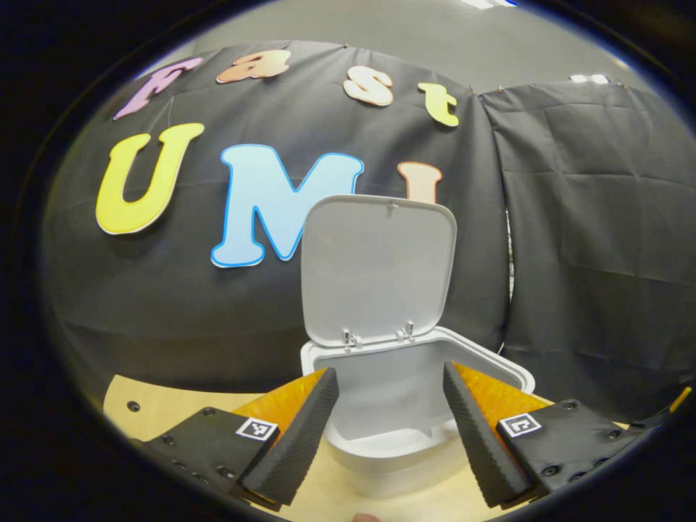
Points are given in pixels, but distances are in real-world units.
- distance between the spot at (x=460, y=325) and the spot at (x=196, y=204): 87 centimetres
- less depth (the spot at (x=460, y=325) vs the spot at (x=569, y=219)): the spot at (x=569, y=219)
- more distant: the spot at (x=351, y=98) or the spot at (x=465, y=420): the spot at (x=351, y=98)
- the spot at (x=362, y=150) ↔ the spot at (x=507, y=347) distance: 89 centimetres
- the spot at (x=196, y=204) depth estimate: 45 centimetres
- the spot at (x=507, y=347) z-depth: 64 centimetres
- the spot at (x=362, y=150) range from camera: 58 centimetres
